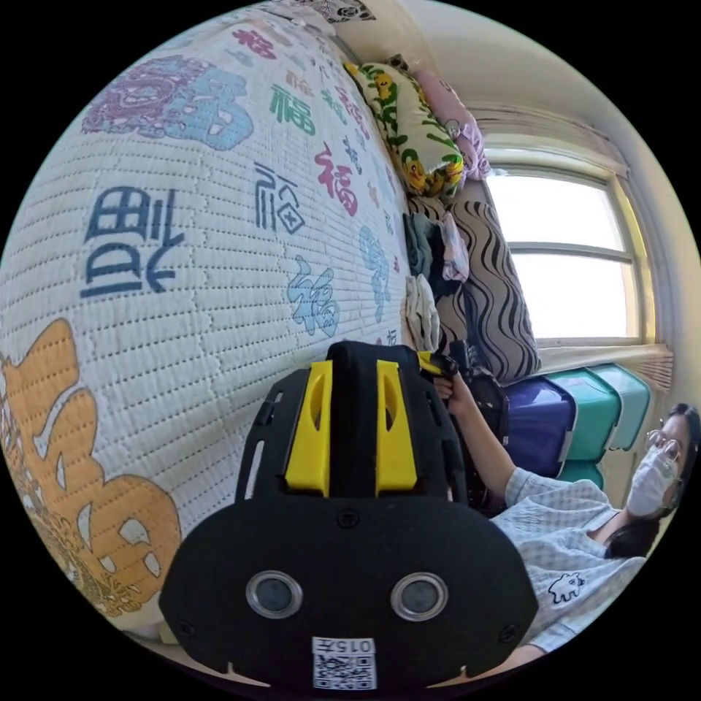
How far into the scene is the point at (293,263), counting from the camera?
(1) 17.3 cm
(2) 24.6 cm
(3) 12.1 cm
(1)

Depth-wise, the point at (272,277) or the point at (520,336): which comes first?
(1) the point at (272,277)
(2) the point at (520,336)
(1)

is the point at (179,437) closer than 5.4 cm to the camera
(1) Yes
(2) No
(2)

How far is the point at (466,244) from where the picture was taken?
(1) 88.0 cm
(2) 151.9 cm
(1)

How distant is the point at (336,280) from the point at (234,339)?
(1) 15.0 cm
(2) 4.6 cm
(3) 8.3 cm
(1)

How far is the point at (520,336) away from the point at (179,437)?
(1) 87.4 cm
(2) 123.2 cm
(2)

